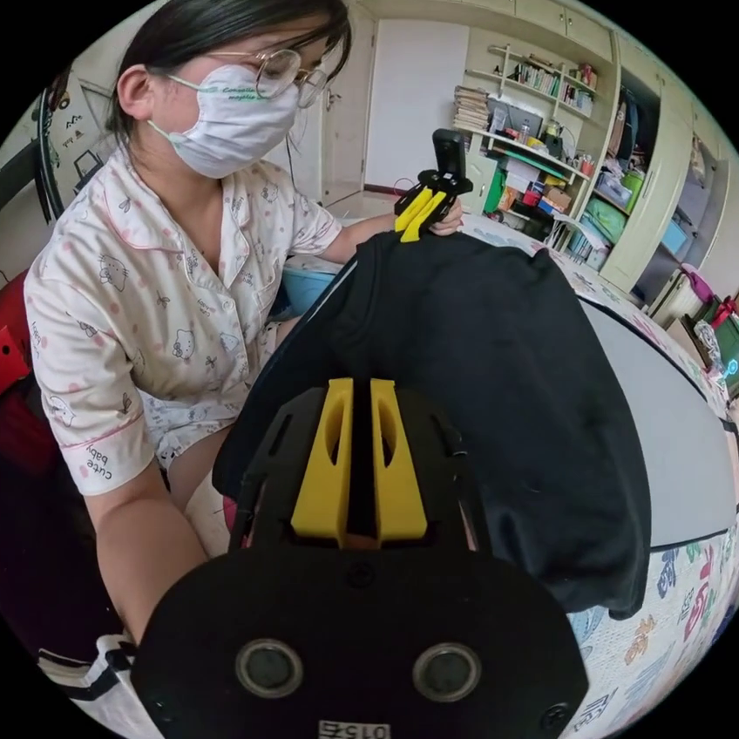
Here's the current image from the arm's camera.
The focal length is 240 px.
Estimate how far point 499,201 lies from point 308,278 in the physical scene. Tell me briefly.
My estimate is 3.34 meters.
Estimate how far point 571,474 lies from point 273,328 in the physical scene. Tell me briefly.
My estimate is 0.92 meters.
Estimate how far point 313,171 lies from point 536,218 in the physical scene. Tell me briefly.
My estimate is 3.00 meters.
What's the range from the camera to point 571,474? Tell me briefly.
About 0.25 meters from the camera.
I'd like the distance from the camera to point 313,171. Tell me briefly.
About 2.40 meters from the camera.
What's the distance to point 536,218 from the camera position? Tell me briefly.
Around 2.62 meters.
Which object has the greater depth, point 499,201 or point 273,328? Tell me briefly.
Point 499,201 sits farther back.
Checking: how far is point 309,188 from my camera right now? Tell me briefly.
Its depth is about 2.58 meters.
